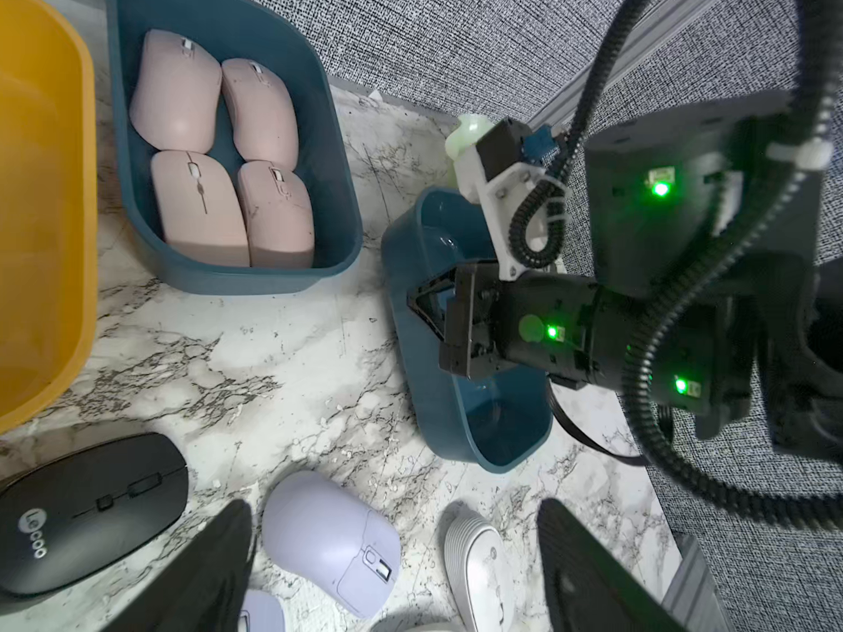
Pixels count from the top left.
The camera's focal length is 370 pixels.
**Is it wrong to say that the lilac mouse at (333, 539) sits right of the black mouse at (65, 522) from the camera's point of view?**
no

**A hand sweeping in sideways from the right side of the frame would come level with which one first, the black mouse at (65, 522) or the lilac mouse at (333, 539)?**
the lilac mouse

